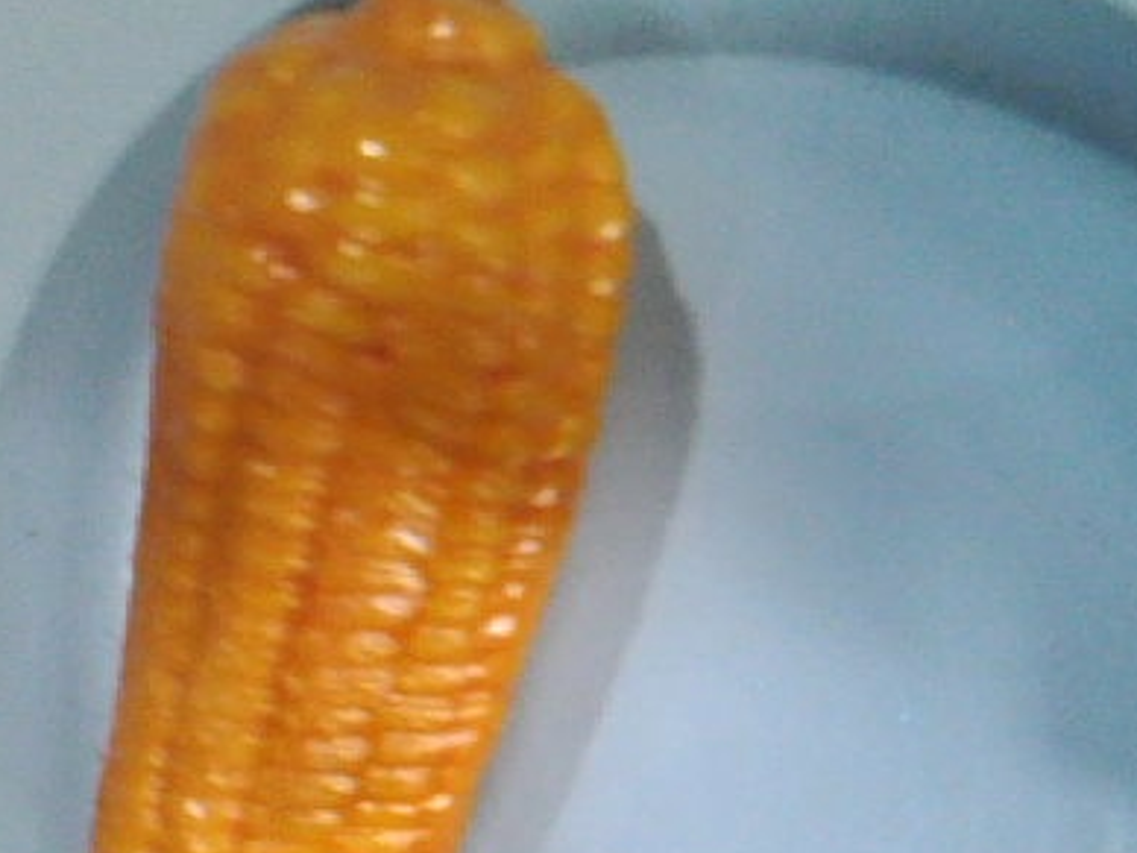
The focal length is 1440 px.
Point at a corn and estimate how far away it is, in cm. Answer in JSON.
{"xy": [397, 279], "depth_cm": 12.6}
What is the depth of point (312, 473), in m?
0.14
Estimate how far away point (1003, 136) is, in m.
0.14
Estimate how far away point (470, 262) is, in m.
0.12
